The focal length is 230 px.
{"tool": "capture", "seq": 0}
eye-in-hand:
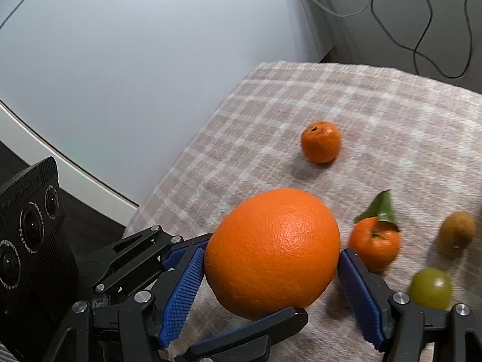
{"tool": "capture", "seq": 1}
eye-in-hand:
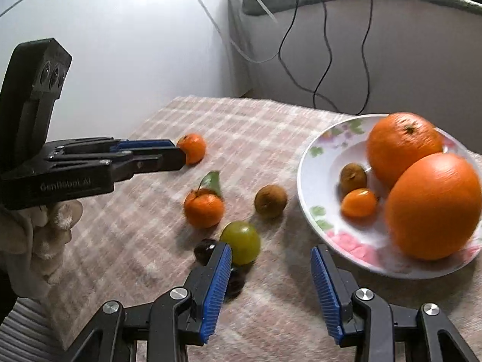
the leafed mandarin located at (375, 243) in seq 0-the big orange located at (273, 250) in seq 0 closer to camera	the big orange
